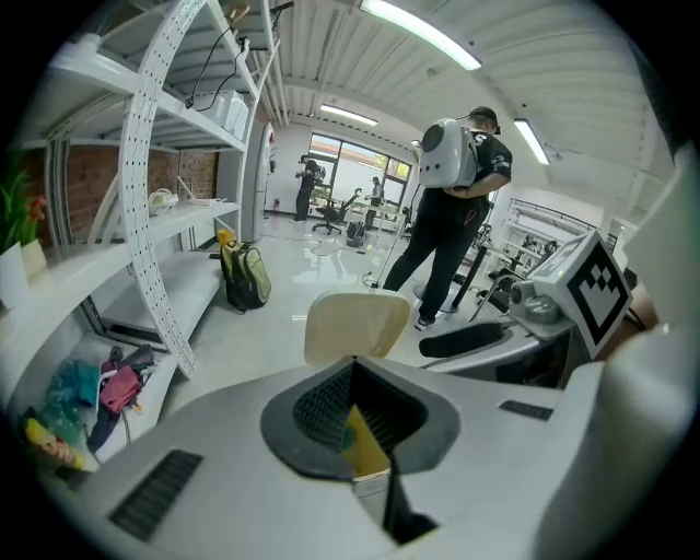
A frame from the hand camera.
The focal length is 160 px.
Input: Tell me which of pixel (326, 238) and the backpack seen at (247, 276) sits nearer to the lens. Reply in plain English.
Output: I'd say the backpack seen at (247, 276).
Input: Tell me which of the person seen at (433, 228) and pixel (368, 242) sits nearer to the lens. Reply in plain English.
Output: I'd say the person seen at (433, 228).
Input: Tell me which of pixel (241, 287) and pixel (419, 238) sits nearer to the lens. Reply in plain English.
Output: I'd say pixel (241, 287).
Input: Tell me which of pixel (238, 380) and pixel (288, 341) sits nearer to the lens. Reply in plain English.
Output: I'd say pixel (238, 380).
